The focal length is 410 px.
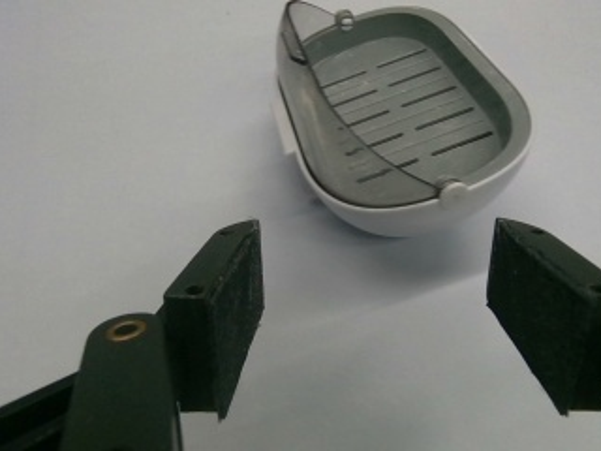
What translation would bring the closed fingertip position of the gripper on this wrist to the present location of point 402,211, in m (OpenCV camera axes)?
(0.014, -0.011, 0.022)

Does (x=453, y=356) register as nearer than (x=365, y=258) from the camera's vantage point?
Yes

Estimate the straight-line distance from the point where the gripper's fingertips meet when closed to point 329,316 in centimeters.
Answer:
5.0

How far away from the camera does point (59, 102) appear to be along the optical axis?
241 millimetres

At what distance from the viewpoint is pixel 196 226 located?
18.0cm

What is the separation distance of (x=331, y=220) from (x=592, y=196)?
128 mm

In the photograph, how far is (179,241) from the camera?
17.6 cm

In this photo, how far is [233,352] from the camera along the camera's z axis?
80 mm

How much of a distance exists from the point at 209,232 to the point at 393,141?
87 mm

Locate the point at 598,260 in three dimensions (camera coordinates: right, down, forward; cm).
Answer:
(12.7, 1.5, 16.3)

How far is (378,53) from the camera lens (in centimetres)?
20.2

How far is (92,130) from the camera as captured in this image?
224 mm

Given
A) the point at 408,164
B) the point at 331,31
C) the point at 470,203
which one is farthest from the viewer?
the point at 331,31

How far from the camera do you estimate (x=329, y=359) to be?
14.1 cm

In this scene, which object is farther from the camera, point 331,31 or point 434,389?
point 331,31

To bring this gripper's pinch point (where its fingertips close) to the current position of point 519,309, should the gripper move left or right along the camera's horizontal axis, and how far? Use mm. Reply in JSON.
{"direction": "right", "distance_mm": 28}

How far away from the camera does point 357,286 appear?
0.521ft

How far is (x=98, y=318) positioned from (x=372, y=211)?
10.7cm

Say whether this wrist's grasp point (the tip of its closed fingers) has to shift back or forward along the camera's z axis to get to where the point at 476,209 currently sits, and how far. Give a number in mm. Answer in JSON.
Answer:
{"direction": "forward", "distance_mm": 26}

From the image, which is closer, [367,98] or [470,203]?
[470,203]

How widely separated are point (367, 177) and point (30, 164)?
16.8cm

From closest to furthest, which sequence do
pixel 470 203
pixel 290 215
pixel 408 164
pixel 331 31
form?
1. pixel 470 203
2. pixel 408 164
3. pixel 290 215
4. pixel 331 31

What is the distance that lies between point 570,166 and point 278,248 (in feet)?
0.51

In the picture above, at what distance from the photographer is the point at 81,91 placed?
0.25 m

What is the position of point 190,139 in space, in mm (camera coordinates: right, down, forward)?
(-57, -45, 217)

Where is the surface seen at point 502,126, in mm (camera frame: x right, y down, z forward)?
(77, -38, 148)

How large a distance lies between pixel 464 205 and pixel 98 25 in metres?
0.29
